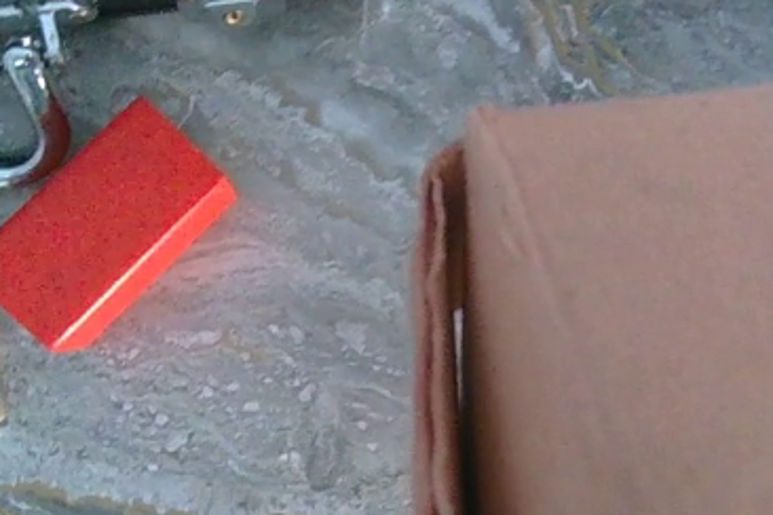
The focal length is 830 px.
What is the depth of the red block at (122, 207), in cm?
20.0
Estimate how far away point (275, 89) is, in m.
0.24
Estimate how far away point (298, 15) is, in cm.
23.7
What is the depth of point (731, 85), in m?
0.26
